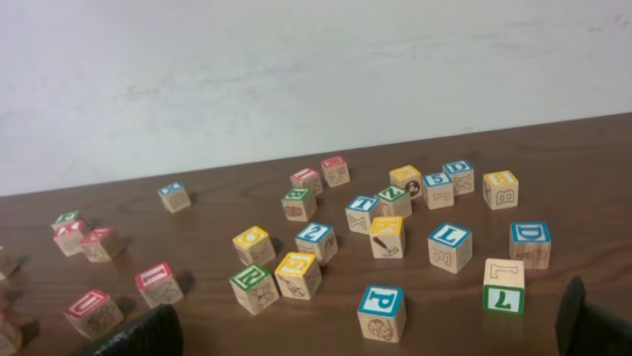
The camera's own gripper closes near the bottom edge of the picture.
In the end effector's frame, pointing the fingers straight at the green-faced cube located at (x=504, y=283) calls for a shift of 4in to the right and 4in down.
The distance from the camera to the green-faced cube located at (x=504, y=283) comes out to 11in.
